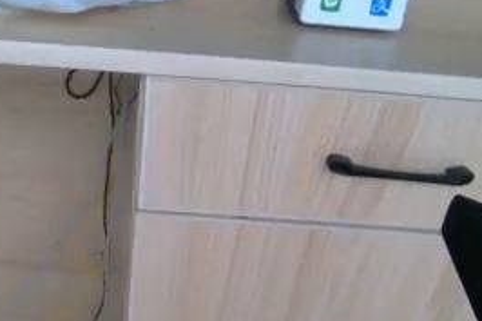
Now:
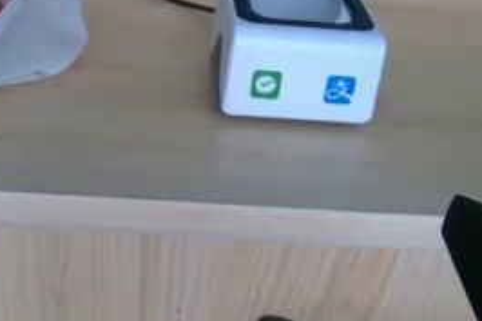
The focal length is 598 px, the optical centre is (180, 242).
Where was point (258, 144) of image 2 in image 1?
[327, 39]
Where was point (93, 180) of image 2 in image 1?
[228, 51]
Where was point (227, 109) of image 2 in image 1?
[303, 19]
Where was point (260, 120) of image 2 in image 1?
[326, 28]
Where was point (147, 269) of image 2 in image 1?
[258, 115]
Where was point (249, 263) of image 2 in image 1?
[325, 111]
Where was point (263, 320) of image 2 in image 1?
[330, 157]
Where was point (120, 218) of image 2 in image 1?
[247, 74]
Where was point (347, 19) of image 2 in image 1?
out of view
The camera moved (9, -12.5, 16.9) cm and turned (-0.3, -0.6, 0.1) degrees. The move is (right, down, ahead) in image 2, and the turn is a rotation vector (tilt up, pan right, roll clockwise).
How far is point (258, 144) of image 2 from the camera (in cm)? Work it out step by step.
In image 1: (327, 39)
Lens distortion: small
Corrected for the turn = (327, 39) rotated by (0.3, 0.6, -0.1) degrees = (334, 35)
Disparity in y = 35 - 144 = -109 px
Pixels from centre = 35 - 242 = -207 px
Depth = (focal length * move down - pixels from centre * move ahead) / disparity = (598 * (-12.5) - (-207) * 16.9) / (-109) = (-7475 - (-3498.3)) / (-109) = -3976.7 / (-109) = 36.5 cm
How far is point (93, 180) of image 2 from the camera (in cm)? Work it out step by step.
In image 1: (228, 51)
Lens distortion: small
Corrected for the turn = (228, 51) rotated by (0.3, 0.6, -0.1) degrees = (234, 47)
Disparity in x = 234 - 93 = 141 px
Pixels from centre = 234 - 180 = 54 px
Depth = (focal length * move right - pixels from centre * move ahead) / disparity = (598 * 9 - 54 * 16.9) / 141 = (5382 - 912.6) / 141 = 4469.4 / 141 = 31.7 cm
